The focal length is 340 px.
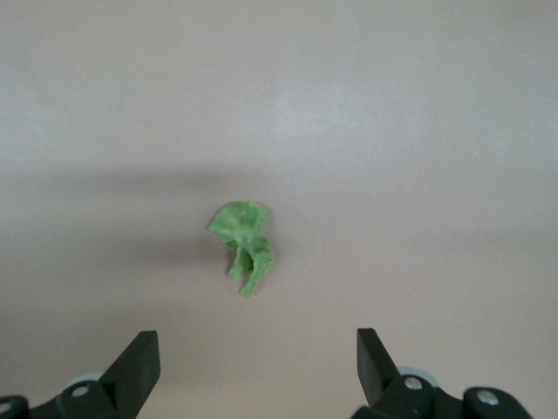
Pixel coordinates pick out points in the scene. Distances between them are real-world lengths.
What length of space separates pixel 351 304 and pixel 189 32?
1.370 ft

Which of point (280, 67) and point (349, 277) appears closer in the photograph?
point (280, 67)

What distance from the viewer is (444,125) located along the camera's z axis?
444 mm

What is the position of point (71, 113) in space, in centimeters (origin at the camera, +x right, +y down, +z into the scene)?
(-26.2, -12.1, 41.8)

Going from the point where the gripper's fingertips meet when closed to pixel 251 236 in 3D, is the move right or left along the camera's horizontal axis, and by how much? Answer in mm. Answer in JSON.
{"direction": "left", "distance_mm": 29}

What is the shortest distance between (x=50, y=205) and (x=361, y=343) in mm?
453

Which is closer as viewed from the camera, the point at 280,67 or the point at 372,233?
the point at 280,67

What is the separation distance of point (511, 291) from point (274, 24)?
500 mm

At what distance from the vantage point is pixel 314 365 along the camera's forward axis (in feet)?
1.638

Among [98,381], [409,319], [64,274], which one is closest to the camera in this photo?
[98,381]

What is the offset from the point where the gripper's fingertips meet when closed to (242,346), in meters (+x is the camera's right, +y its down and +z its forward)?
(-0.045, 0.137, 0.324)

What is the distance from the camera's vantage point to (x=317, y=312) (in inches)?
19.05

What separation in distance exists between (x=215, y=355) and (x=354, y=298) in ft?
0.712

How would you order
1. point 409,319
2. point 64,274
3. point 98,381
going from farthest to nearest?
point 409,319
point 64,274
point 98,381

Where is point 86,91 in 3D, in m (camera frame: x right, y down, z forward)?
(-0.241, -0.148, 0.414)

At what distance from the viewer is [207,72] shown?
418 mm

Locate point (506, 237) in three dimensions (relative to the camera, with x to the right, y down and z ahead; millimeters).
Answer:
(323, 39, 478)

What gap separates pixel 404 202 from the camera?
18.15 inches

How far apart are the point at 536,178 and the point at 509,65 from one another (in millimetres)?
158

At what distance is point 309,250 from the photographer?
467 mm

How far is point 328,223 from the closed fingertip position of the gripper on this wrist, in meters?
0.310

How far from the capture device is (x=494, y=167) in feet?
1.503

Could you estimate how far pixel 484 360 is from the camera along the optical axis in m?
0.512

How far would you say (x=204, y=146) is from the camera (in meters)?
0.434

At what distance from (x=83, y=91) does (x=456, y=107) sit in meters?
0.477

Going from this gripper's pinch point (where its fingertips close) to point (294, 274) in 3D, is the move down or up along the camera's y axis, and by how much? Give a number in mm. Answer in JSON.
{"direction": "down", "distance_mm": 29}

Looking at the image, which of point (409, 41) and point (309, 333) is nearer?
point (409, 41)
